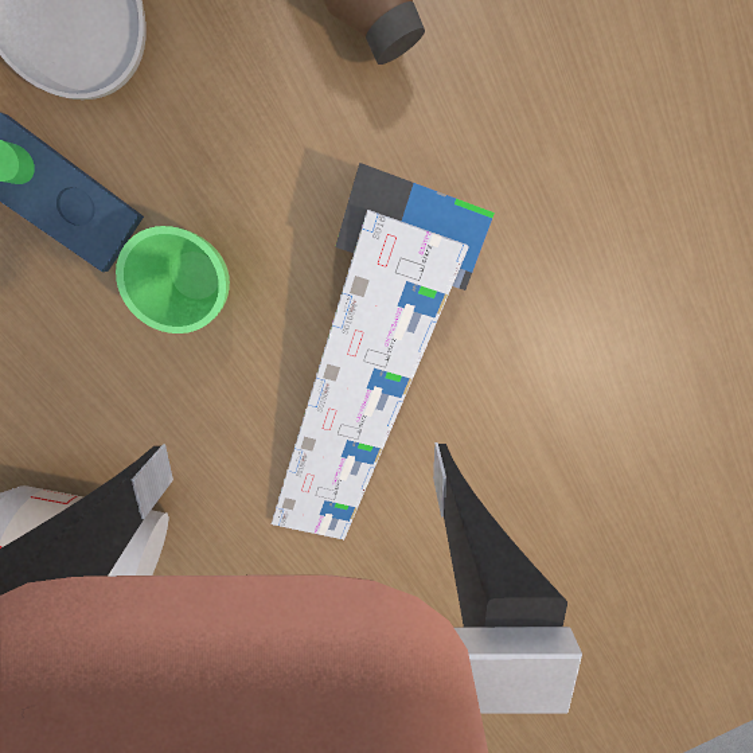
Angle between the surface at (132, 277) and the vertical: 6°
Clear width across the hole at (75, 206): 2.2 cm
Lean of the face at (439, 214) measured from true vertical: 90°
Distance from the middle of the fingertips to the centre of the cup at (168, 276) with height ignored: 9.4 cm
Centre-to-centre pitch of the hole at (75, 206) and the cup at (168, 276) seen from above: 7.7 cm
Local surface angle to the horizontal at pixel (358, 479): 11°
